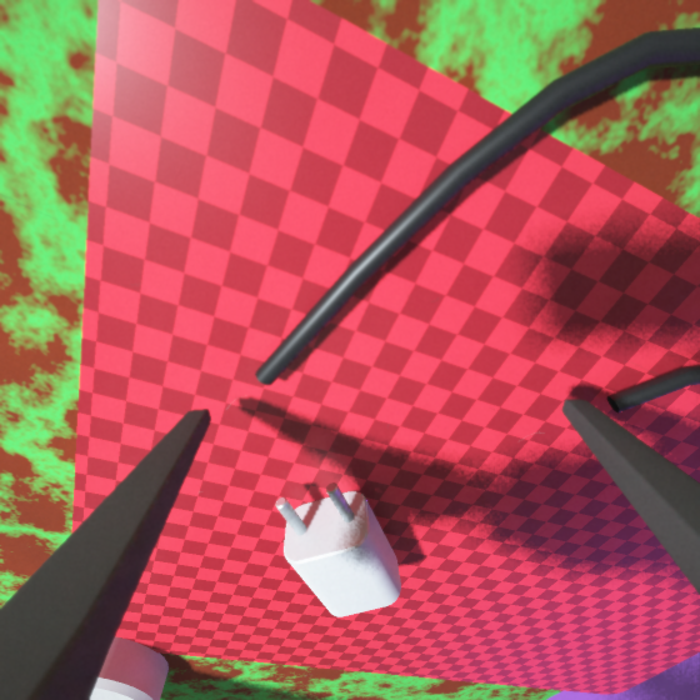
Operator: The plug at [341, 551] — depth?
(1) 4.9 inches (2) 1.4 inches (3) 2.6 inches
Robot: 1
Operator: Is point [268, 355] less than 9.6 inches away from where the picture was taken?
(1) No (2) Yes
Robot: 2
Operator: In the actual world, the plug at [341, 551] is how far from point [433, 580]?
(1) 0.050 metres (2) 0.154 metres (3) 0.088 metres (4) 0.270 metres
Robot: 3
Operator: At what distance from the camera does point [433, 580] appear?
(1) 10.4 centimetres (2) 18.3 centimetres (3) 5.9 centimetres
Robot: 2
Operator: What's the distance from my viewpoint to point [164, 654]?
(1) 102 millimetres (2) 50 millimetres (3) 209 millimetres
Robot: 3
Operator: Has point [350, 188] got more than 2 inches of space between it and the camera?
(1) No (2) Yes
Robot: 2
